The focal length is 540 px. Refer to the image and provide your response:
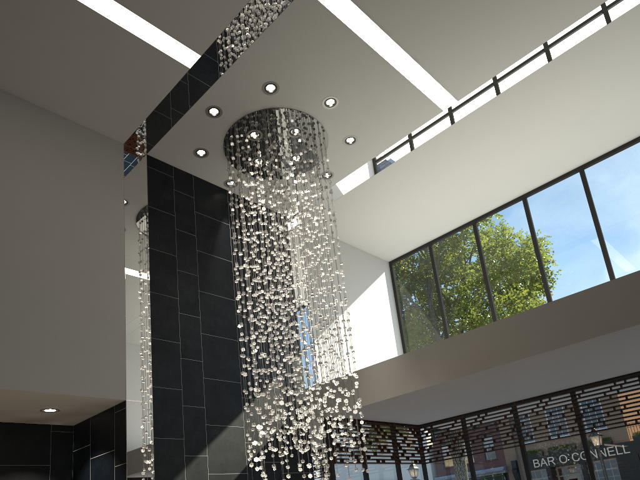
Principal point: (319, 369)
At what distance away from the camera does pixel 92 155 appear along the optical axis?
605 cm

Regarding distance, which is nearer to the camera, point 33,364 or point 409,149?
point 33,364

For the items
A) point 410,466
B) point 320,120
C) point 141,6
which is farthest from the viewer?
point 410,466

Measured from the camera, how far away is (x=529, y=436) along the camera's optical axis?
7807mm

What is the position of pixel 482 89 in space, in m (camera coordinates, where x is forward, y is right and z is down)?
(6.20, 1.87, -3.22)

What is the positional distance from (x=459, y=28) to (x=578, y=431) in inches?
205

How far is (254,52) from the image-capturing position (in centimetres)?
538

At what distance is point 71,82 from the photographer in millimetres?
5486

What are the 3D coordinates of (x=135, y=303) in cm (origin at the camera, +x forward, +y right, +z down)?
(593, -203, -73)

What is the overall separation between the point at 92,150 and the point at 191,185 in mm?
1298

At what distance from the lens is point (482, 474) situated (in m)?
8.31

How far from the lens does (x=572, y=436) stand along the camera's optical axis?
7432 millimetres

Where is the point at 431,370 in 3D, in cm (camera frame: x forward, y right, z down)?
(647, 134, 1)

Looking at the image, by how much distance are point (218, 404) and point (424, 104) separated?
4282mm

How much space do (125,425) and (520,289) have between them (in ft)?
19.8

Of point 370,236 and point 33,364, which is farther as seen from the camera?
point 370,236

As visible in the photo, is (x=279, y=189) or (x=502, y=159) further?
(x=502, y=159)

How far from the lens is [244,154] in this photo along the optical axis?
6.81 m

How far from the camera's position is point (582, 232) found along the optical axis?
7.73 metres

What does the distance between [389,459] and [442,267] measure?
11.3 feet

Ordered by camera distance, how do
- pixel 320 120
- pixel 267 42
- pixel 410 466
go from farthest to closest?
pixel 410 466 > pixel 320 120 > pixel 267 42

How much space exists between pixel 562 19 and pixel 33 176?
18.3 feet

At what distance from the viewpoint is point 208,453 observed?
6.08 metres
